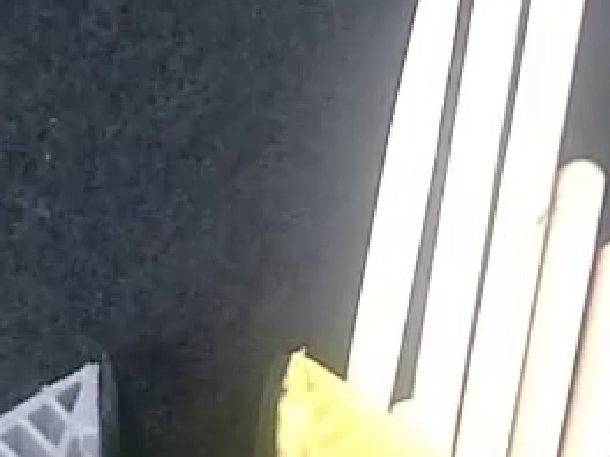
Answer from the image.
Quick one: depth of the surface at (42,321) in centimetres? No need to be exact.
The surface at (42,321) sits 12cm from the camera.
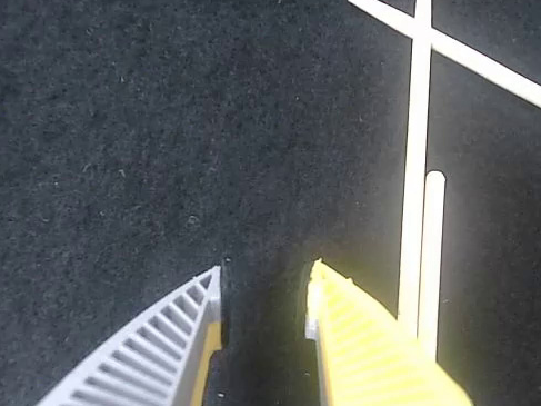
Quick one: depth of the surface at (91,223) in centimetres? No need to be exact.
The surface at (91,223) sits 15cm from the camera.
